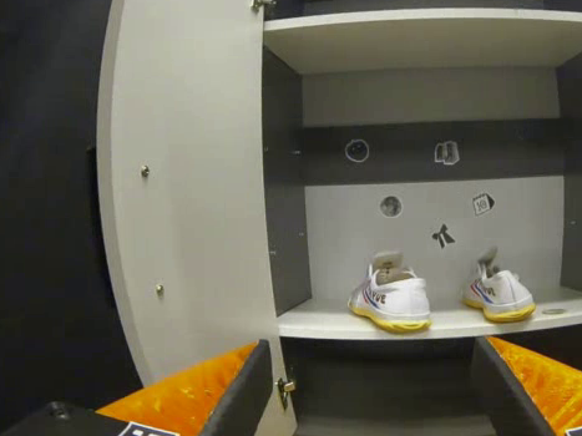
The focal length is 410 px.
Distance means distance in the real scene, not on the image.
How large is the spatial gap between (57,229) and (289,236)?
61.2cm

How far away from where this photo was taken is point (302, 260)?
0.722 meters

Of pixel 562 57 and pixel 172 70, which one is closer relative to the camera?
pixel 172 70

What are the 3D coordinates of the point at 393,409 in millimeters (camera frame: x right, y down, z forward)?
(135, 335, 531)

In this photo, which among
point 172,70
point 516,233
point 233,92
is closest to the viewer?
point 172,70

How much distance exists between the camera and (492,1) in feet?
1.829

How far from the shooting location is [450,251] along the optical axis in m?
0.689

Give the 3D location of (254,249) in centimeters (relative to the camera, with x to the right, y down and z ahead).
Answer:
(-4.3, 4.2, 46.5)

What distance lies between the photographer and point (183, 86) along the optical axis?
0.317 metres

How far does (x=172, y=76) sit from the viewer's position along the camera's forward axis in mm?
299

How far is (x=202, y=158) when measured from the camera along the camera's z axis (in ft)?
1.167

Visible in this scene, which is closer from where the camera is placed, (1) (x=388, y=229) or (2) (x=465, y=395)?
(2) (x=465, y=395)

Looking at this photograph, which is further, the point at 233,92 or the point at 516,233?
the point at 516,233

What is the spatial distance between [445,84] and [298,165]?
1.041ft

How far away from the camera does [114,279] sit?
0.843ft

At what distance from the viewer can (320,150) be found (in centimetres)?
71.9

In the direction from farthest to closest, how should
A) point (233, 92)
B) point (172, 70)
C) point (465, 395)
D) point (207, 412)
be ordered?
point (465, 395) > point (233, 92) > point (172, 70) > point (207, 412)

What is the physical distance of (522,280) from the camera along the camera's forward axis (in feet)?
2.156

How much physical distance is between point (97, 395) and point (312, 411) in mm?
689

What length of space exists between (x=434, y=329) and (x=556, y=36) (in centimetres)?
48.4

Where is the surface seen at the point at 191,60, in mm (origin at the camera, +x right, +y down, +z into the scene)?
(-95, -153, 323)

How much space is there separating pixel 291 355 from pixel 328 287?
22.1 centimetres

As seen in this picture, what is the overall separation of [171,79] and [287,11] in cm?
37.1
